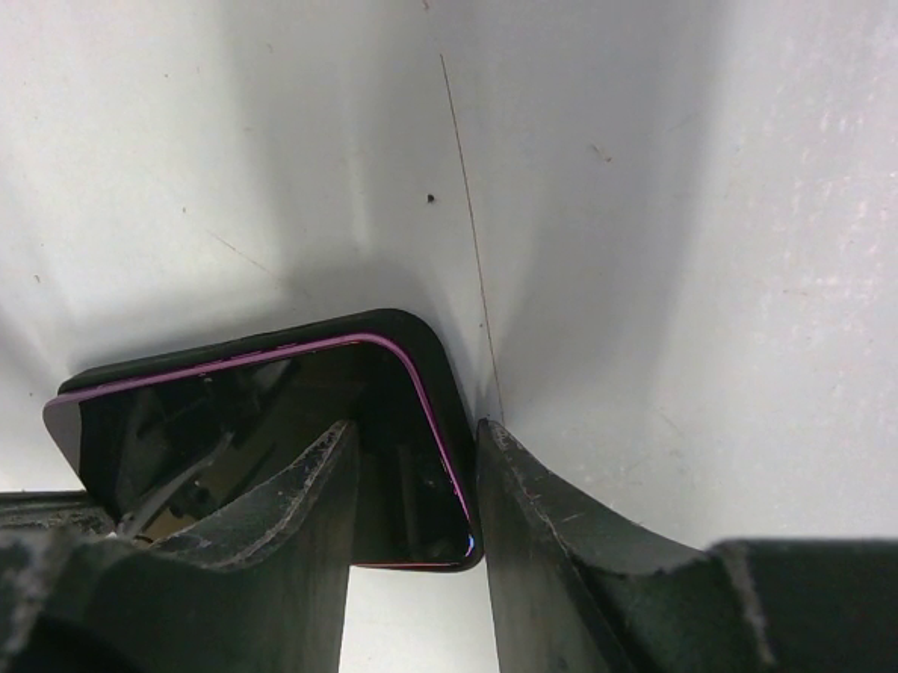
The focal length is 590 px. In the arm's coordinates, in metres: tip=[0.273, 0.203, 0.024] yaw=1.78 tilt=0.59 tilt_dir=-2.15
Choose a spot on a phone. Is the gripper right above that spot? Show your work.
Phone: pixel (167, 437)
Where the gripper would land: (417, 432)
Gap right in the picture ≈ -0.088 m
Gap up in the picture ≈ -0.024 m
Picture right, in the arm's axes = (cos(yaw), sin(yaw)) = (cos(1.78), sin(1.78)) = (-0.208, 0.978)
Picture up, in the arm's axes = (-sin(yaw), cos(yaw)) = (-0.978, -0.208)
Move = gap right × picture right + gap up × picture up = -0.088 × (-0.208, 0.978) + (-0.024) × (-0.978, -0.208) = (0.042, -0.081) m
Goal = tip + move = (0.273, 0.203) + (0.042, -0.081) = (0.315, 0.122) m
Length of the move = √(0.042² + (-0.081)²) = 0.091 m
Lined up (within 0.02 m)? 0.091 ≥ 0.02, so no
